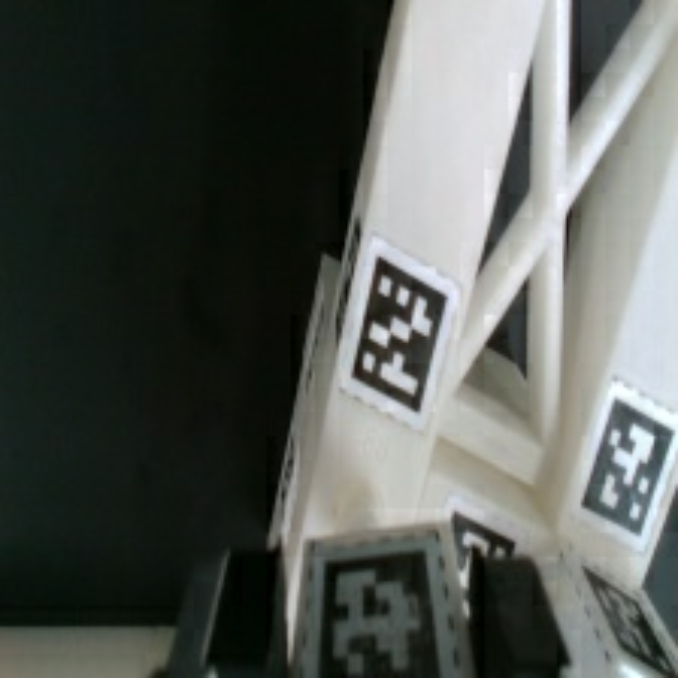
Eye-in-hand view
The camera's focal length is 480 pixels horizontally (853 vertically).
If I'm looking through this camera, how far away is the surface at (49,488)? Roughly is fine.
9 inches.
If I'm looking through this camera, how far away is the surface at (416,131)? Roughly is fine.
4 inches.
If I'm looking through this camera, how far away is the surface at (340,304)? Roughly is fine.
5 inches.
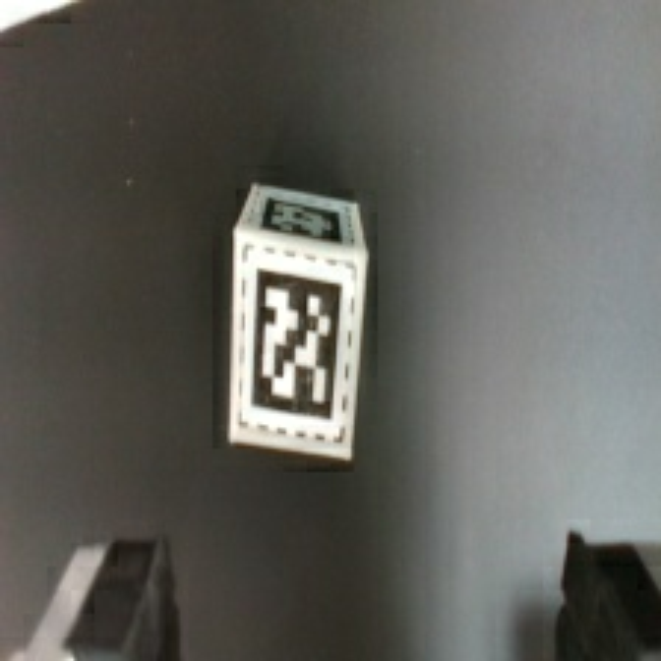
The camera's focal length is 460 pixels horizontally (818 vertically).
If I'm looking through this camera, how far away is the surface at (311,78)? Roughly is fine.
5 inches.
If I'm looking through this camera, how far away is the surface at (63,305)? Roughly is fine.
5 inches.
If I'm looking through this camera, how far away is the surface at (388,452)? Roughly is fine.
6 inches.
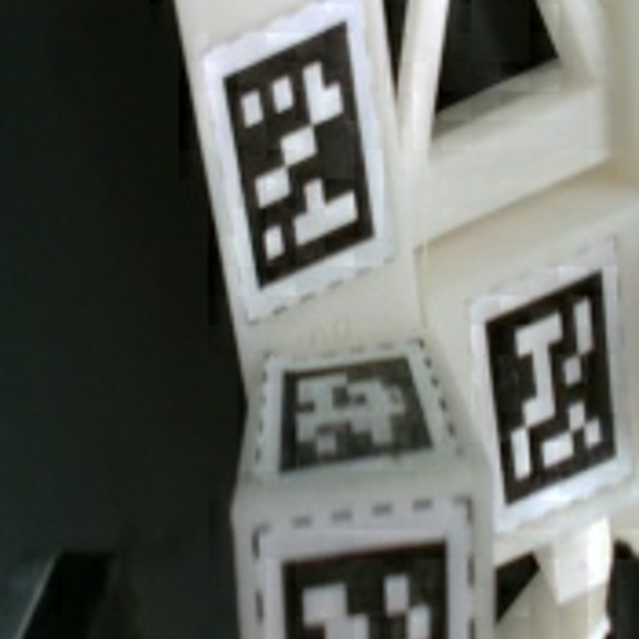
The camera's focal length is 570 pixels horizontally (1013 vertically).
If I'm looking through this camera, how far away is the surface at (578,363)? Roughly is fine.
4 inches.
If I'm looking through this camera, how far away is the surface at (575,429)? Roughly is fine.
4 inches.
If I'm looking through this camera, how far away is the surface at (615,220)? Roughly is fine.
3 inches.
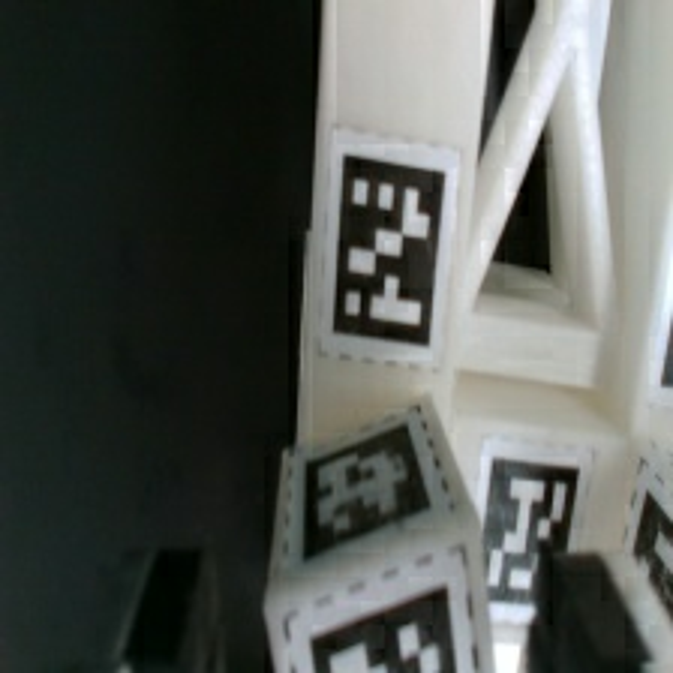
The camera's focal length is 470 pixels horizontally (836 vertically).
If I'm looking through this camera, how far away is the surface at (563,181)? Roughly is fine.
4 inches.
If I'm looking through this camera, how far away is the surface at (16,452)? Roughly is fine.
8 inches.
If I'm looking through this camera, how far away is the surface at (416,217)? Roughly is fine.
4 inches.
